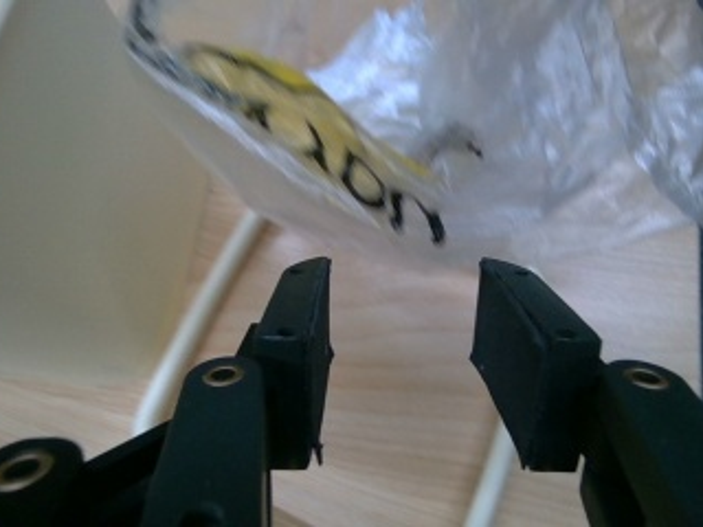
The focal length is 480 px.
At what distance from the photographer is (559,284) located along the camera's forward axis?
22.7 centimetres

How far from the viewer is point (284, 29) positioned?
1.014 feet

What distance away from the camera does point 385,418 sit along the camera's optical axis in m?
0.217

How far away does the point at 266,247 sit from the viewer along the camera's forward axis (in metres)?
0.259

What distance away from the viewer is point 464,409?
21.3 cm

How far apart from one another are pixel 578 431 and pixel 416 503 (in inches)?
5.84

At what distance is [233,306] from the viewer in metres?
0.249

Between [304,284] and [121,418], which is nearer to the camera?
[304,284]

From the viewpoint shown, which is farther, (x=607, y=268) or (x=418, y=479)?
(x=607, y=268)

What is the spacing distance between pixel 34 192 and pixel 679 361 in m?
0.259

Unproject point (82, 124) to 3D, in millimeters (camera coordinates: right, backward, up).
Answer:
(-95, -170, 50)

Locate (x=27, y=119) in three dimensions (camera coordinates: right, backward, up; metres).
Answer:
(-0.098, -0.146, 0.044)

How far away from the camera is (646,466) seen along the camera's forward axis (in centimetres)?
5.3

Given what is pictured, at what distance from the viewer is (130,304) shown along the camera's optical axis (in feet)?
0.687

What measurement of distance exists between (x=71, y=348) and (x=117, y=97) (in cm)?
10.0

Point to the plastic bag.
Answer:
(469, 121)

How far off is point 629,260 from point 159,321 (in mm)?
232

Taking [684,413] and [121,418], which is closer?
[684,413]
